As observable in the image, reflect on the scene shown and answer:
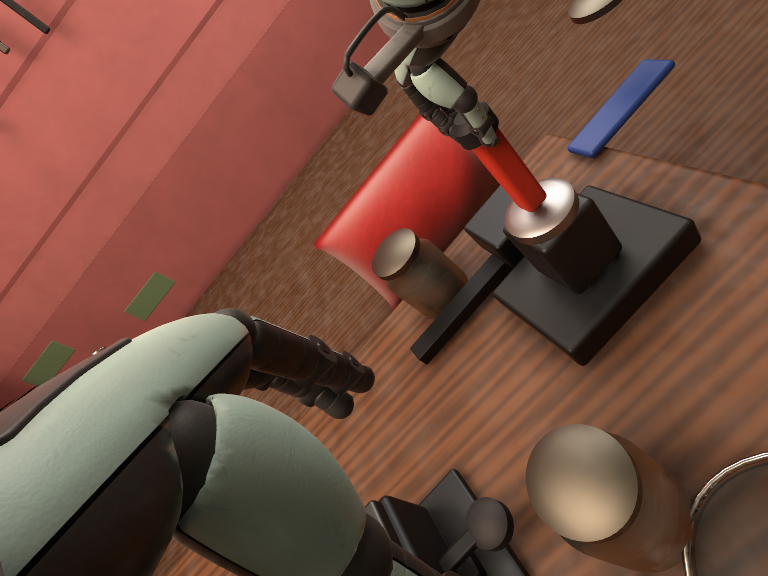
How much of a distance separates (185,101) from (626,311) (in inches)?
71.11

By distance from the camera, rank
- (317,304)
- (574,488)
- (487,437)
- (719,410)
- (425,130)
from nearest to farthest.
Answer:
(574,488), (719,410), (487,437), (425,130), (317,304)

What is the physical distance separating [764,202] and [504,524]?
1.312ft

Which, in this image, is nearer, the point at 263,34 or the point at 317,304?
the point at 317,304

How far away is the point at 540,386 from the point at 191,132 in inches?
69.49

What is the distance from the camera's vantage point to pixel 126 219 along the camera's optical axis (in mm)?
1837

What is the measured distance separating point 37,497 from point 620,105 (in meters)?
0.714

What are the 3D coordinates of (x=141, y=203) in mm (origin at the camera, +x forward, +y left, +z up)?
(1833, 1000, 348)

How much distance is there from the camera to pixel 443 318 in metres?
0.617

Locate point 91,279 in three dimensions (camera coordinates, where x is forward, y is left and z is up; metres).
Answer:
(1.886, 1.241, 0.036)

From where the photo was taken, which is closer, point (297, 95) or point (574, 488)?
point (574, 488)

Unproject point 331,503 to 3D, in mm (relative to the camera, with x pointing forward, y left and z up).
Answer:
(77, 9, -38)

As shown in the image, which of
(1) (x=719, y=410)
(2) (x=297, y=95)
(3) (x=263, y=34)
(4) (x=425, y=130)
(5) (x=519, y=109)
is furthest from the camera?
(2) (x=297, y=95)

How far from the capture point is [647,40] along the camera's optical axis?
0.964 metres

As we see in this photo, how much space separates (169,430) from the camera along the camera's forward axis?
0.222 feet

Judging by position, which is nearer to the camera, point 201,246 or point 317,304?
point 317,304

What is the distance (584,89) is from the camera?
3.353ft

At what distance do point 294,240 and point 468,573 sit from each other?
1418 millimetres

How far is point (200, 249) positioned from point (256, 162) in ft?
1.537

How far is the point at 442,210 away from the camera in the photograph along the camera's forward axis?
907 millimetres

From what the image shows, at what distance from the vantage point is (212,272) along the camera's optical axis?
2081 millimetres

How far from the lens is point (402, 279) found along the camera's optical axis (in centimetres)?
60.1

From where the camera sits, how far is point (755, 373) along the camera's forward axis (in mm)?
376
